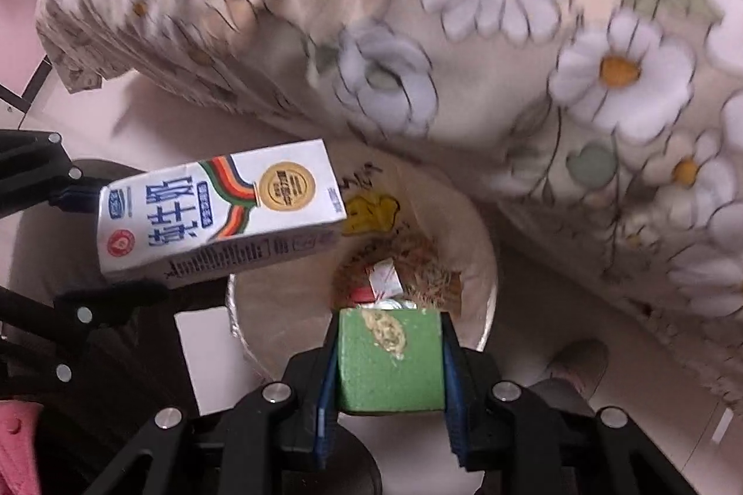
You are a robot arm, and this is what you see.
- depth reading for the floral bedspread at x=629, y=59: 7.6cm
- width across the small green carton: 2.9cm
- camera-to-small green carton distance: 9.4cm
